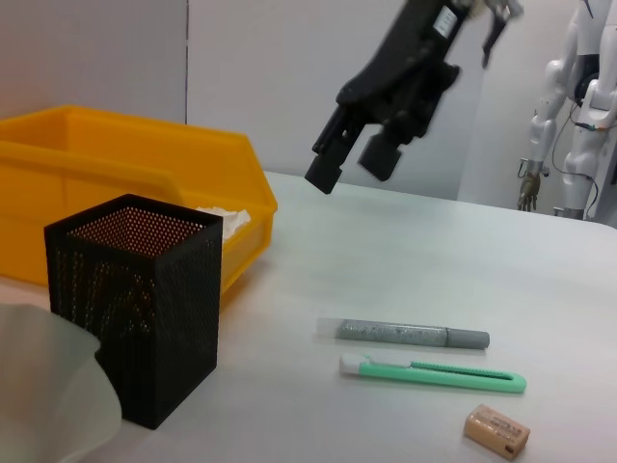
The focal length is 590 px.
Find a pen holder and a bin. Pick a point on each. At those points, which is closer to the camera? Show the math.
Pen holder: at (133, 262), depth ≈ 30.1 cm
Bin: at (69, 158), depth ≈ 41.2 cm
Compare the depths: 30.1 < 41.2
Answer: pen holder
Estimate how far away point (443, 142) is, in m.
0.80
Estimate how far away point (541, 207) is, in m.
2.31
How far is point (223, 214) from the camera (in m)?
0.50
